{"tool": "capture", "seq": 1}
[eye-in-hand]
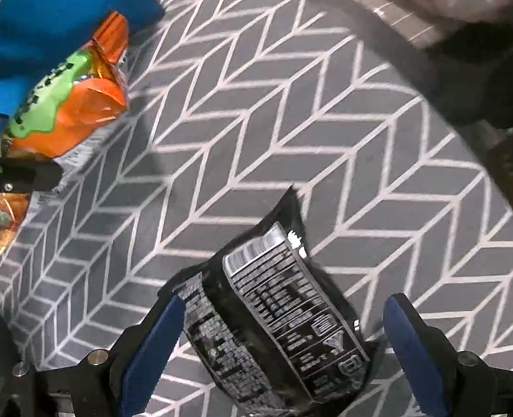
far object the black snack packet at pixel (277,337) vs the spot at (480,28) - The spot at (480,28).
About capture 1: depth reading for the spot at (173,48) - 18.5 centimeters.
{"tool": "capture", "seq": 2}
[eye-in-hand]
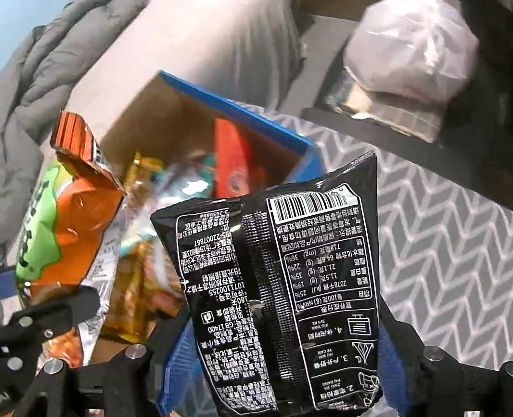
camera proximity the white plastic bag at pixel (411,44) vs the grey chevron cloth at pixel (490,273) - The grey chevron cloth.
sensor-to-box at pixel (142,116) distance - 33.6 centimeters.
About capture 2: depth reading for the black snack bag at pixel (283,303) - 9.8 centimeters.
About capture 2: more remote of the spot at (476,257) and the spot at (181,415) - The spot at (181,415).
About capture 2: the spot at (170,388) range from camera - 7.2 centimeters.
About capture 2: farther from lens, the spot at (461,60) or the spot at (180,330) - The spot at (461,60).
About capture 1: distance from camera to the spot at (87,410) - 5.2 centimeters.
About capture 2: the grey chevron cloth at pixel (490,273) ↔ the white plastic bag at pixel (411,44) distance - 42.2 centimeters.
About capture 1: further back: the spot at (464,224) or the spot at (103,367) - The spot at (464,224).
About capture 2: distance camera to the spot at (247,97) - 107.5 centimeters.
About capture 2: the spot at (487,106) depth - 49.3 centimeters.
